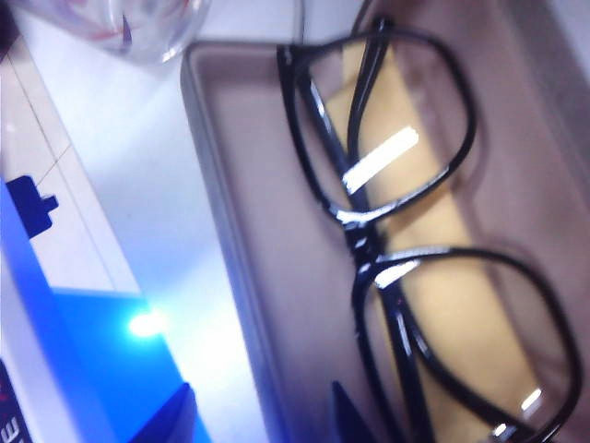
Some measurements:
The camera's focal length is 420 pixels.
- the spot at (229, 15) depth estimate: 20.1 centimeters
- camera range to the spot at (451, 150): 12.9 centimeters
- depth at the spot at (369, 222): 13.1 centimeters
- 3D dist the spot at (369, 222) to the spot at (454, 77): 5.1 centimeters
